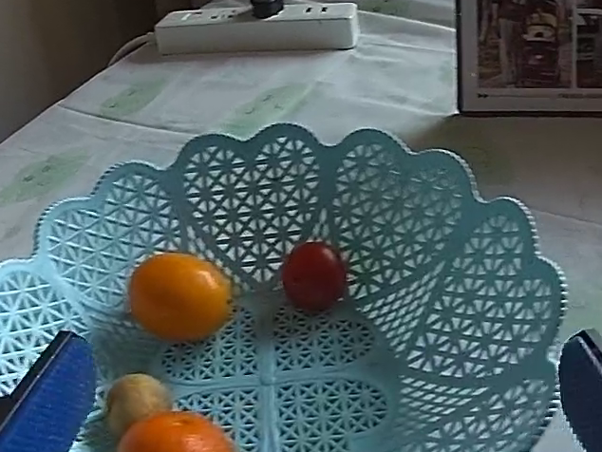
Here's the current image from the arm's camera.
To carry the small red round fruit at (x=315, y=275) over to the small tan fruit at (x=137, y=399), should the arm head toward the right side of the frame? Answer: no
Suppose I mirror this picture across its horizontal axis. Would the small tan fruit at (x=137, y=399) then appear on the left or right? Answer: left
Assuming identical actual sizes, which would cover fewer pixels: the small tan fruit at (x=137, y=399) or the white power strip at (x=258, y=28)? Answer: the white power strip
Would it be a mistake to say the small red round fruit at (x=315, y=275) is farther from the camera than the white power strip at (x=258, y=28)? Answer: yes
